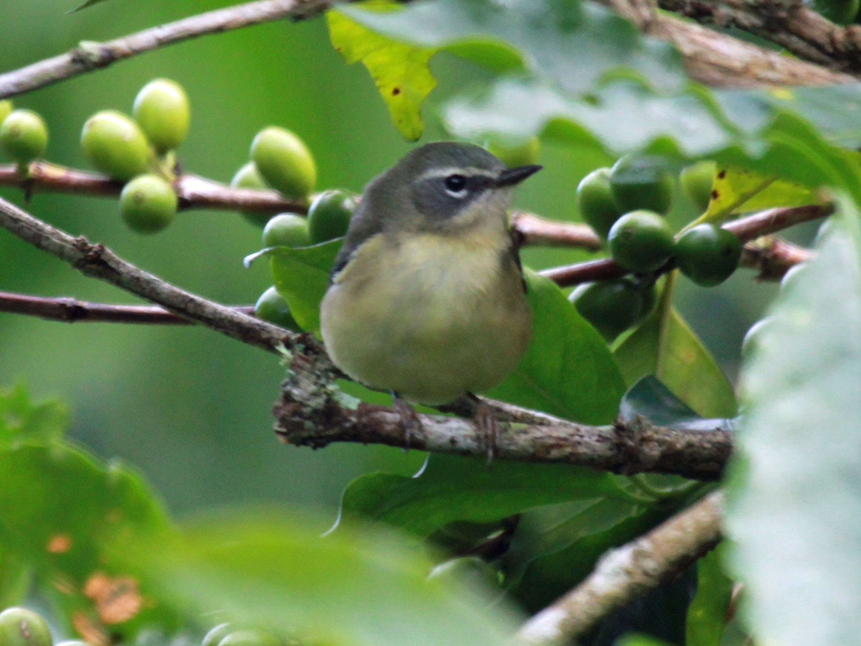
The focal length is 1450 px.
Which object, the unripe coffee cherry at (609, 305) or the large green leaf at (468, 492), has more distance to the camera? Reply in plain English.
The unripe coffee cherry, I'd say.
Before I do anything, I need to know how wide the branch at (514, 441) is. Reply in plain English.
Around 0.5 inches, I'd say.
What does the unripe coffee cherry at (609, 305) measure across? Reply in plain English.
roughly 0.6 inches
